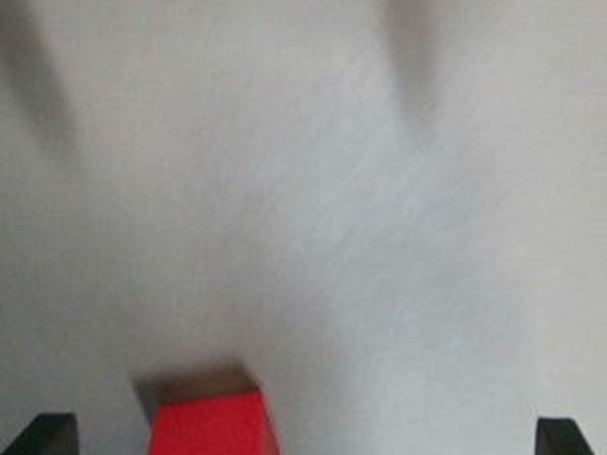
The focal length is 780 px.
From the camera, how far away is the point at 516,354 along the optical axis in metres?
0.258

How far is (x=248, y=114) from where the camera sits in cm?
20.5

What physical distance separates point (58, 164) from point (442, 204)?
107 millimetres

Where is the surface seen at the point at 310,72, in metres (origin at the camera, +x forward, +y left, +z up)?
(0.199, -0.002, 0.040)

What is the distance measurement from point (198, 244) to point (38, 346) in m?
0.063

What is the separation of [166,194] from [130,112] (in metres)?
0.026

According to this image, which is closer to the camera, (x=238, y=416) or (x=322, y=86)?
(x=322, y=86)

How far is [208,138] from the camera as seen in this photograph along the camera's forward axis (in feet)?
0.685

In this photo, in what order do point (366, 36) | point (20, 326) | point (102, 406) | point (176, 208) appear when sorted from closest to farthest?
point (366, 36) → point (176, 208) → point (20, 326) → point (102, 406)

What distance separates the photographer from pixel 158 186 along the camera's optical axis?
21.7cm

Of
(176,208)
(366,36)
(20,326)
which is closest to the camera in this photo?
(366,36)

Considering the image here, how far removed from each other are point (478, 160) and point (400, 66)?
37 mm

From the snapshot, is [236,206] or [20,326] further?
[20,326]

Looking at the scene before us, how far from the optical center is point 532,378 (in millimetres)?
265

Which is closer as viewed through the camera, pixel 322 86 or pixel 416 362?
pixel 322 86

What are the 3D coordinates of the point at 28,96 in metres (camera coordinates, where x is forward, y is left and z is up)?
(0.200, 0.070, 0.034)

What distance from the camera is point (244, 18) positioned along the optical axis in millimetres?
191

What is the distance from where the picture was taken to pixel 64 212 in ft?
0.723

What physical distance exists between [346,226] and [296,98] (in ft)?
0.143

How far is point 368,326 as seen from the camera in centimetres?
24.9

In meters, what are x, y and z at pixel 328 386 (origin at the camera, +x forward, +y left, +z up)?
(0.263, -0.009, -0.053)

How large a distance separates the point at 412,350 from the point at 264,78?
107 mm

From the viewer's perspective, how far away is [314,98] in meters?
0.203
